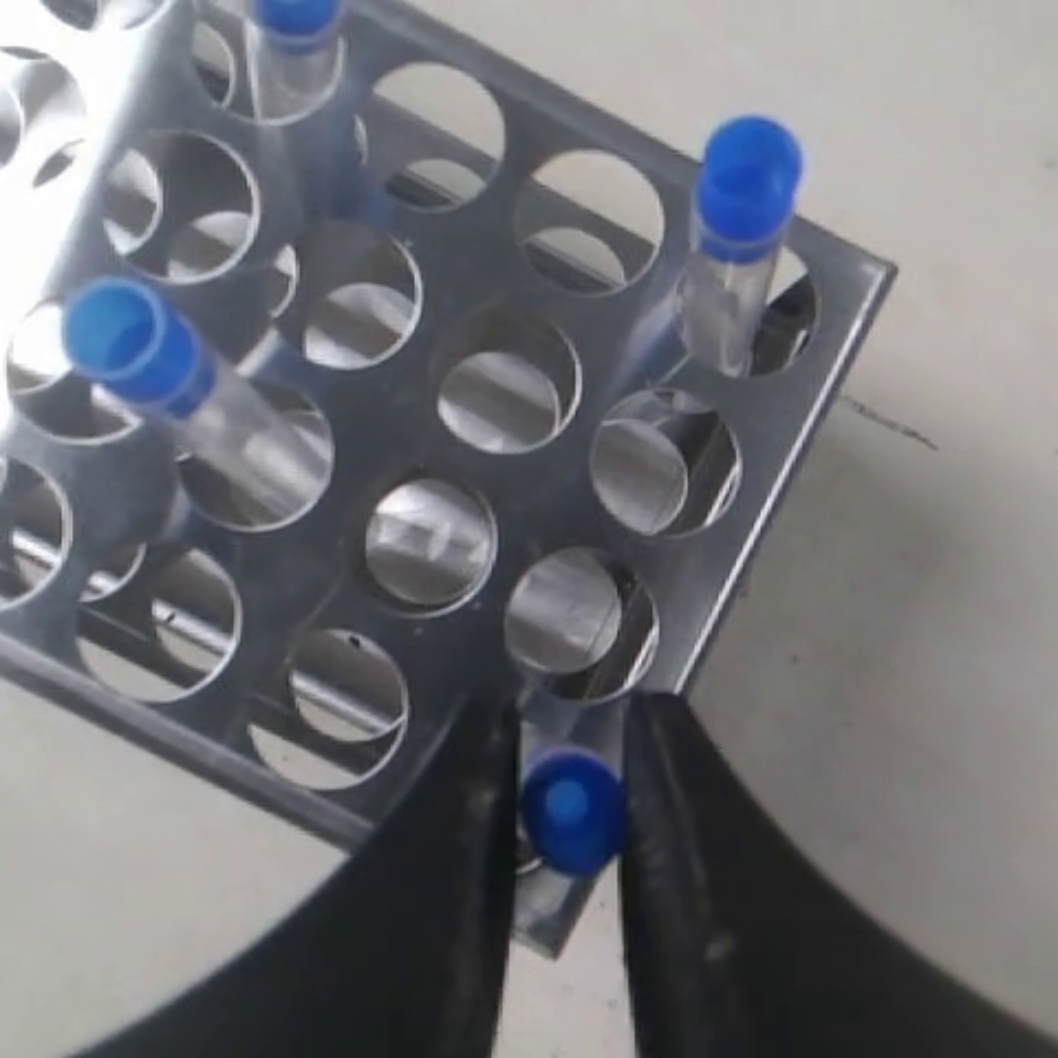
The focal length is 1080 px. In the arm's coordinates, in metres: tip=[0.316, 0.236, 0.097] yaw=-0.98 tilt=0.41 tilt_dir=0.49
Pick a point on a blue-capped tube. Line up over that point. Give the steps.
Blue-capped tube: at (574, 812)
Where the gripper would land: (574, 772)
Error right in the picture ≈ -0.001 m
Error up in the picture ≈ -0.002 m
Picture right, in the arm's axes = (cos(yaw), sin(yaw)) = (cos(-0.98), sin(-0.98)) = (0.557, -0.830)
Picture up, in the arm's axes = (-sin(yaw), cos(yaw)) = (0.830, 0.557)
Move = error right × picture right + error up × picture up = -0.001 × (0.557, -0.830) + (-0.002) × (0.830, 0.557) = (-0.002, 0.000) m
Target = tip + move = (0.316, 0.236) + (-0.002, 0.000) = (0.314, 0.236) m
Length of the move = √((-0.002)² + 0.000²) = 0.002 m
Lined up before the move (within 0.02 m)? 0.002 < 0.02, so yes
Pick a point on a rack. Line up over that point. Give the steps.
Rack: at (430, 188)
Where the gripper would land: (574, 772)
Error right in the picture ≈ -0.021 m
Error up in the picture ≈ 0.078 m
Picture right, in the arm's axes = (cos(yaw), sin(yaw)) = (cos(-0.98), sin(-0.98)) = (0.557, -0.830)
Picture up, in the arm's axes = (-sin(yaw), cos(yaw)) = (0.830, 0.557)
Move = error right × picture right + error up × picture up = -0.021 × (0.557, -0.830) + 0.078 × (0.830, 0.557) = (0.053, 0.061) m
Target = tip + move = (0.316, 0.236) + (0.053, 0.061) = (0.369, 0.297) m
Length of the move = √(0.053² + 0.061²) = 0.081 m
Lined up before the move (within 0.02 m)? 0.081 ≥ 0.02, so no
